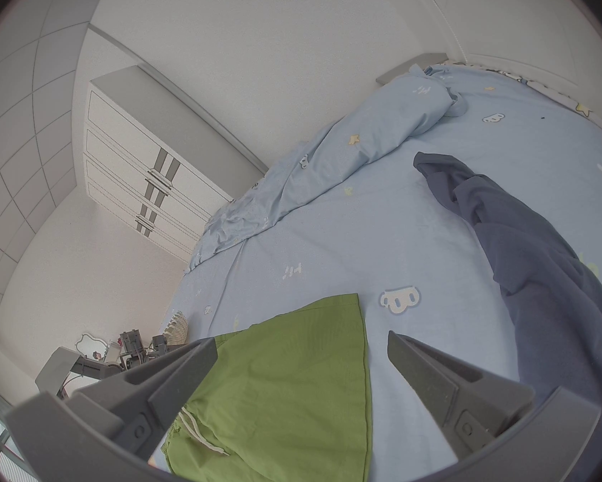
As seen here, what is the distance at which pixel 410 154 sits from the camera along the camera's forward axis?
13.57 inches

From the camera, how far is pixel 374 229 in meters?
0.30

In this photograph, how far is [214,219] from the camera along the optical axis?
1.15m

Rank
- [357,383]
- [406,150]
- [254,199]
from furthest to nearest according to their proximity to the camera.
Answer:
1. [254,199]
2. [406,150]
3. [357,383]

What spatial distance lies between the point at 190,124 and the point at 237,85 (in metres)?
0.47

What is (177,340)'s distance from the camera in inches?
18.79

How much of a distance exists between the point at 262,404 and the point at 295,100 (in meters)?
1.56

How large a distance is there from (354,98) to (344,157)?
102.1cm

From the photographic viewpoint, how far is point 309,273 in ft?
1.15

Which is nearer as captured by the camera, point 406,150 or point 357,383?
point 357,383

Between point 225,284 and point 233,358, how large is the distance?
0.32 meters

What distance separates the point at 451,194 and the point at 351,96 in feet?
4.20

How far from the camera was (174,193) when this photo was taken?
4.302ft

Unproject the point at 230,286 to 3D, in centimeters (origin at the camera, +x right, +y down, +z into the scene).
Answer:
(-22.3, 14.1, 55.3)

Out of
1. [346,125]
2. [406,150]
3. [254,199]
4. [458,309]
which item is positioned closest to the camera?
[458,309]

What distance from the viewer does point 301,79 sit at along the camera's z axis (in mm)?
1031

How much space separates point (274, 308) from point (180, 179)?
1.34m

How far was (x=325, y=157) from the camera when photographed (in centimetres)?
49.3

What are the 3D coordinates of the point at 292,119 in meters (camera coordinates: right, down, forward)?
(-0.060, -0.920, 1.261)

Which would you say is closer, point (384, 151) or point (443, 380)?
point (443, 380)

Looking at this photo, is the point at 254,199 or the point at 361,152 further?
the point at 254,199

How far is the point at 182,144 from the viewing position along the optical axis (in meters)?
1.08

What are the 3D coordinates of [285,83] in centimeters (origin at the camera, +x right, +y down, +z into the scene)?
(-10.3, -109.8, 106.4)
